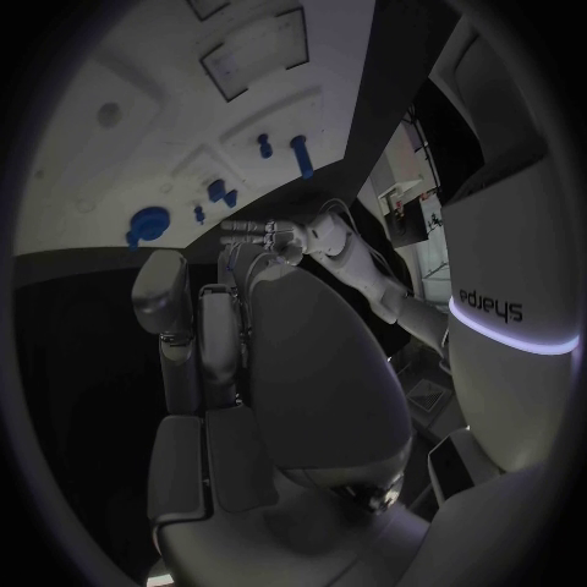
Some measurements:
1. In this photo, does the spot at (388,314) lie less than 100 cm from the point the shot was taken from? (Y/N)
Y.
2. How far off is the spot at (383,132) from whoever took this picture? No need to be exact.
It's roughly 21 cm from the lens.
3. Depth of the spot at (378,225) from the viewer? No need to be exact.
Somewhere near 131 cm.
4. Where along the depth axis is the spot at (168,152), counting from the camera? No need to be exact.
It's 11 cm away.
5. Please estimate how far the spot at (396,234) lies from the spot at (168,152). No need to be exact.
I'd say 202 cm.
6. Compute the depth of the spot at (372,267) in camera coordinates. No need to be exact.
The depth is 43 cm.
